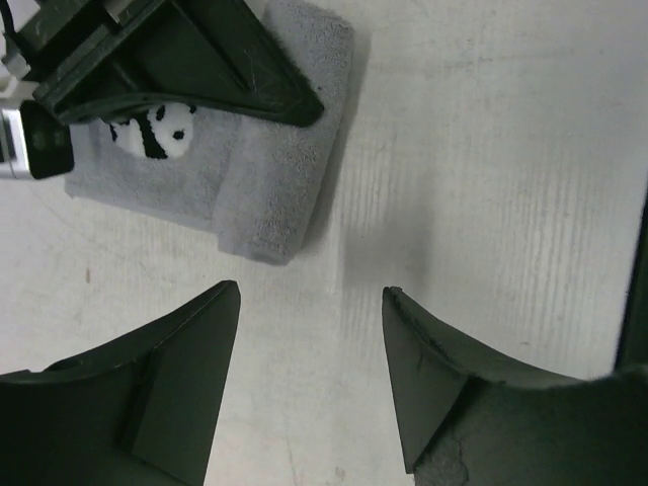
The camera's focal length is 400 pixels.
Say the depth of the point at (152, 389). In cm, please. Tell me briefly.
The camera sees the point at (152, 389) at a depth of 7.8 centimetres.

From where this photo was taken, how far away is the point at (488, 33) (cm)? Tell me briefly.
The distance from the camera to the point at (488, 33) is 20.0 centimetres.

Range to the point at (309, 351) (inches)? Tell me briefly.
Looking through the camera, the point at (309, 351) is about 9.9 inches away.

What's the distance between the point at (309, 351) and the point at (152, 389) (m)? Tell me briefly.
Straight-line distance, the point at (309, 351) to the point at (152, 389): 0.180 metres.

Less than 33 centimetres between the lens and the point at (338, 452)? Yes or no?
Yes.

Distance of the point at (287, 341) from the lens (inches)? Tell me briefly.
The depth of the point at (287, 341) is 10.1 inches.

